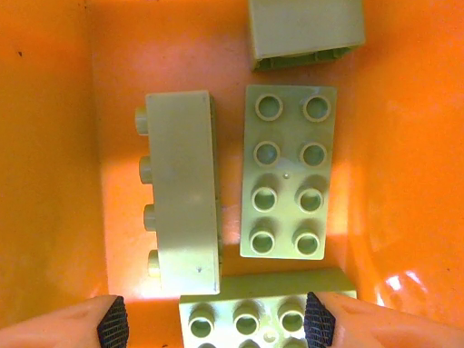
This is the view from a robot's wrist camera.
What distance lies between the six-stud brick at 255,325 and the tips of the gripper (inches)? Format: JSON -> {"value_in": 1.5}
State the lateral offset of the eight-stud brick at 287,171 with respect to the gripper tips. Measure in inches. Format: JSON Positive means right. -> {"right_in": 1.0}
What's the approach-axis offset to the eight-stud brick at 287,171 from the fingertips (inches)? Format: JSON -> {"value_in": 1.8}
